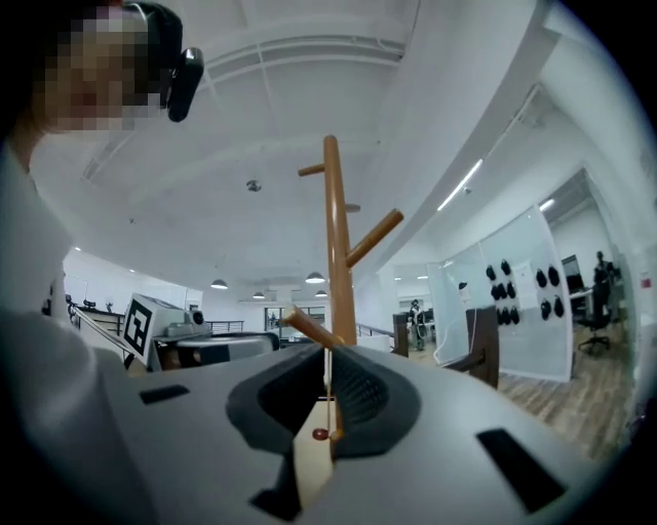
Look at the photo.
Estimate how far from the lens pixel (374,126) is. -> The camera is 169.0 centimetres from pixel (374,126).
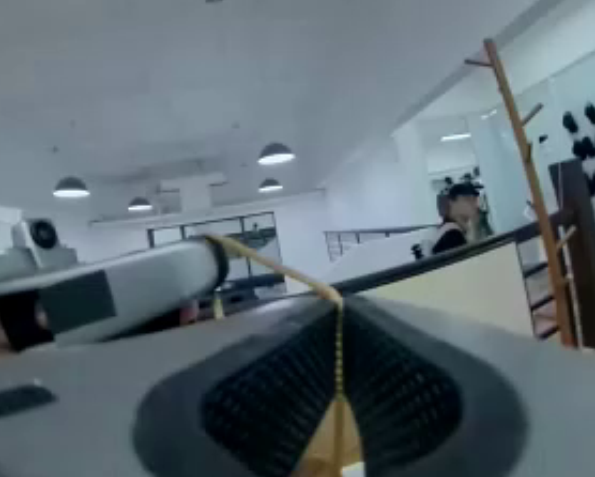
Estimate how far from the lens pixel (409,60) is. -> The camera is 256.7 centimetres from pixel (409,60).
